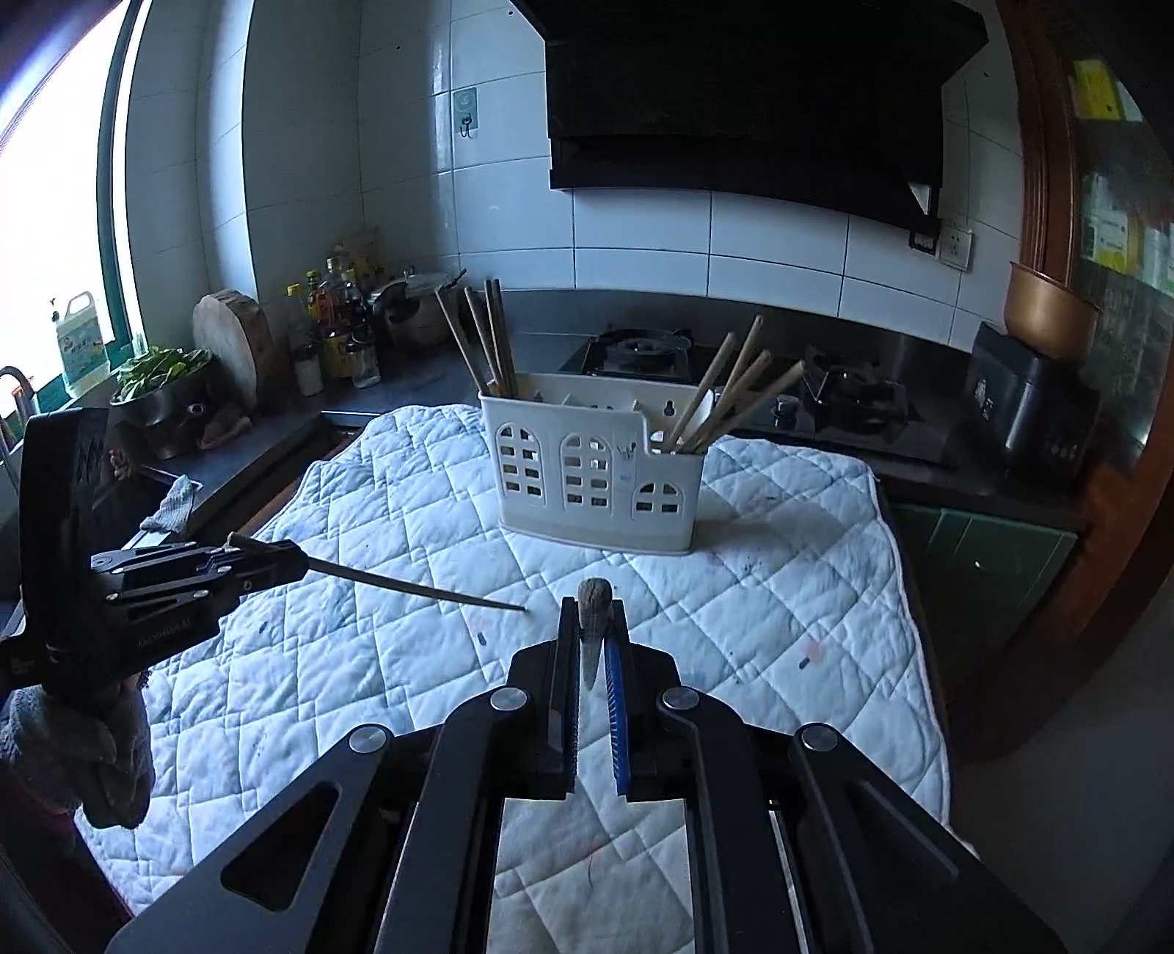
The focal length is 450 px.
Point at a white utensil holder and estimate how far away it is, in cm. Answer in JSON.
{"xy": [580, 475], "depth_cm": 38.4}
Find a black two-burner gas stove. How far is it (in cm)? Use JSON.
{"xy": [841, 402], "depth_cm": 72.4}
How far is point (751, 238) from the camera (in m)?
0.862
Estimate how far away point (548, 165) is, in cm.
87.3
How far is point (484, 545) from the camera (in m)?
0.428
